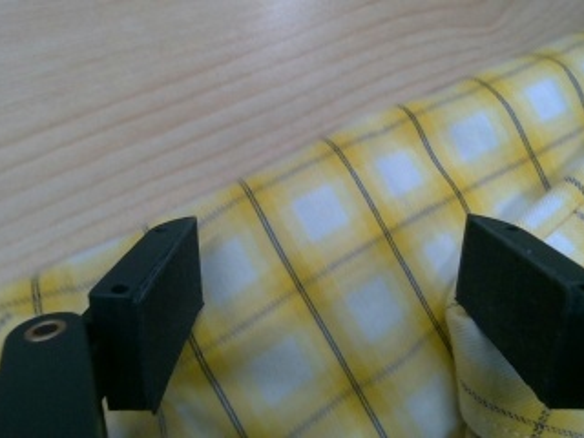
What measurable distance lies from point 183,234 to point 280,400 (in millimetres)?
50

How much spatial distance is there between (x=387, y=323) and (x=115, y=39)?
0.509 ft

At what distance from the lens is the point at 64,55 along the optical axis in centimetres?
15.9

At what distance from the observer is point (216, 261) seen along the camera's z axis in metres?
0.103

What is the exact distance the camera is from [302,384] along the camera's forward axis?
0.101 metres

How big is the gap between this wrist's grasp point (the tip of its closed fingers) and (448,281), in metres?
0.038

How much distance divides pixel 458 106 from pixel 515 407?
9.1cm

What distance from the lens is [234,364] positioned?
9.8 cm

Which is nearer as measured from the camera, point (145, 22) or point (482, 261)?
point (482, 261)

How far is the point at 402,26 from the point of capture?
7.18 inches

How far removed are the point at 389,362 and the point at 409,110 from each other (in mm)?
79

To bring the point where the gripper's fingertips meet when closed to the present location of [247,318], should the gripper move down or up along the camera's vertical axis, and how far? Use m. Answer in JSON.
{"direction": "down", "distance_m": 0.018}

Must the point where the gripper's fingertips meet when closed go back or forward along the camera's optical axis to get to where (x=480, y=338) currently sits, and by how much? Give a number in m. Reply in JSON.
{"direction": "back", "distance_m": 0.025}

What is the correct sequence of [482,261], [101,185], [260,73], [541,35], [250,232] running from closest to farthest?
[482,261] → [250,232] → [101,185] → [260,73] → [541,35]

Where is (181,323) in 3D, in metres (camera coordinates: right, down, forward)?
(-0.022, 0.020, 0.077)

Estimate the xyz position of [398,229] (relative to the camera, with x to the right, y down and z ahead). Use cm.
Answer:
(3.1, 0.3, 11.6)

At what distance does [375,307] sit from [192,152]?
0.084m

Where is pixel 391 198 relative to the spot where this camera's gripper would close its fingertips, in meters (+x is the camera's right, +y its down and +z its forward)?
(0.021, -0.014, 0.005)

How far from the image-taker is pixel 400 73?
169mm

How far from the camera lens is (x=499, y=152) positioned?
12.9cm

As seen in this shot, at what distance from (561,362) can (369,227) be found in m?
0.057

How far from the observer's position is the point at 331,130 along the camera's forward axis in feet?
0.501

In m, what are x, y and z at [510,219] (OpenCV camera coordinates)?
(0.068, 0.000, 0.124)

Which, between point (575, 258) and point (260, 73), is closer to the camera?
point (575, 258)

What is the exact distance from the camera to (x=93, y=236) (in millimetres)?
127

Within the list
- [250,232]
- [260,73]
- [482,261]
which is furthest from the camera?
[260,73]

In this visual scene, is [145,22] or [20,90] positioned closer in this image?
[20,90]
